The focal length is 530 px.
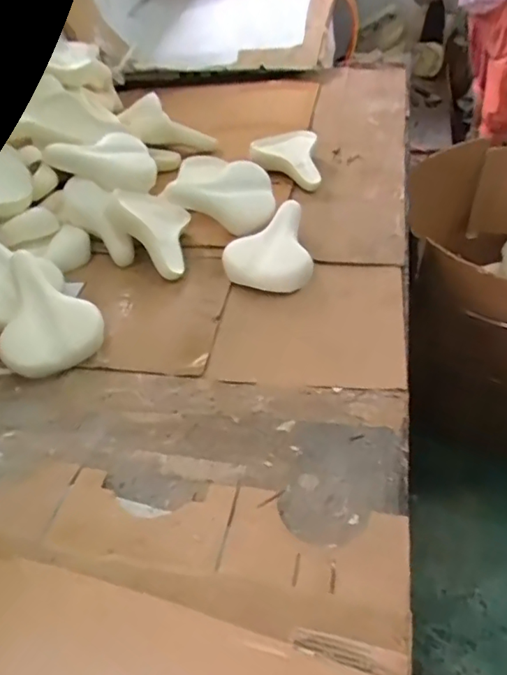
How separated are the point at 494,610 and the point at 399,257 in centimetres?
93.2

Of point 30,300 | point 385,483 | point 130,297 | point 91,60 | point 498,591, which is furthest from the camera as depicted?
point 91,60

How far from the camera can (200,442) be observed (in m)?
0.849

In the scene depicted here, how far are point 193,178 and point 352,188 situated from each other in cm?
47.8

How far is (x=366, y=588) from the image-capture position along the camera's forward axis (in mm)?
646

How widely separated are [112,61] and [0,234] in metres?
1.340

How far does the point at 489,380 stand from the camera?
1442 mm

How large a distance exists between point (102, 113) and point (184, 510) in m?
1.351

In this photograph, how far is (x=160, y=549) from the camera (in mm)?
697

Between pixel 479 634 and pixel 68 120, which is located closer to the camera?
pixel 479 634

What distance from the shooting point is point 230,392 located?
0.950 meters

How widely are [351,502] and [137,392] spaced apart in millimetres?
430

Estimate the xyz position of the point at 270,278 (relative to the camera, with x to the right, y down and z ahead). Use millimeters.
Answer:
(37, -126, 1141)

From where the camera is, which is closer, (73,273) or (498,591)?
(73,273)

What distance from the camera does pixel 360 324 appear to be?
1094 millimetres

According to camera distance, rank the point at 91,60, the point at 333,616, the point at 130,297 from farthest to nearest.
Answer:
the point at 91,60 > the point at 130,297 > the point at 333,616

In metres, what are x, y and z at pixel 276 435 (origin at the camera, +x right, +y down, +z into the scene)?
(0.037, 0.158, 0.858)

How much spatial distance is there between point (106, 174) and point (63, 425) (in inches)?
25.97

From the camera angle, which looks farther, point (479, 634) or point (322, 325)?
point (479, 634)

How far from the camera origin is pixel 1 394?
3.244 feet

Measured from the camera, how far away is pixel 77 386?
981 millimetres

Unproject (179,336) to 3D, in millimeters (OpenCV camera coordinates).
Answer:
(-151, -1, 1078)

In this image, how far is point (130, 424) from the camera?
89.4 cm
